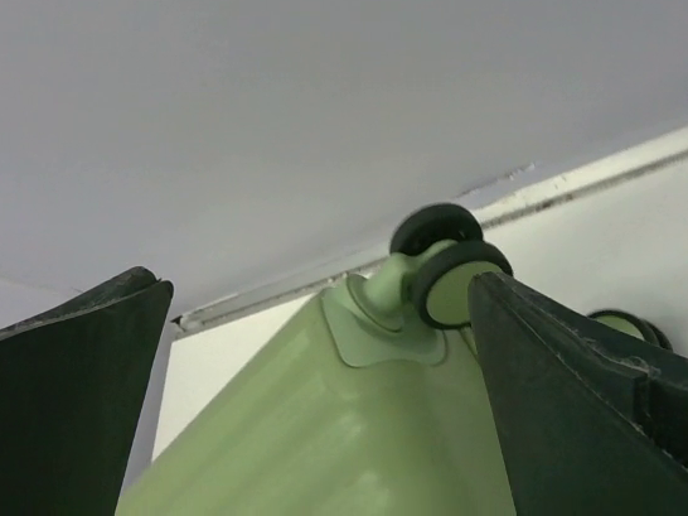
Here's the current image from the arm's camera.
<question>Operator question: is the black caster wheel @ column 439, row 222 on the right of the gripper?</question>
<answer>yes</answer>
<question>How much more must the gripper move forward for its fingers to be level with the black caster wheel @ column 439, row 222 (cm)? Digits only.</question>
<answer>10.2</answer>
